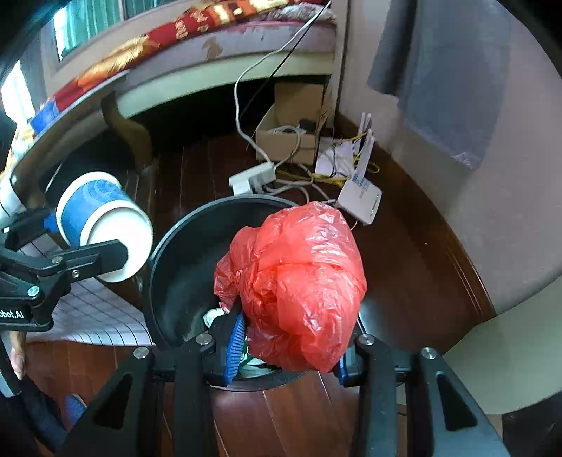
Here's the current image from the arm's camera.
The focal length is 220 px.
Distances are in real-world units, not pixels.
Pixel (334, 355) and pixel (168, 223): distance?
Answer:
It's about 24.7 inches.
Tell me how far into the scene pixel (167, 118) sits, measured from the camera.
Answer:
Its depth is about 26.6 inches.
Compared to pixel (427, 166), how much farther from the lens is pixel (168, 223)?
Answer:
Just about 4.1 inches.
Which is at less depth: pixel (437, 178) or pixel (251, 282)?
Answer:
I'd say pixel (251, 282).
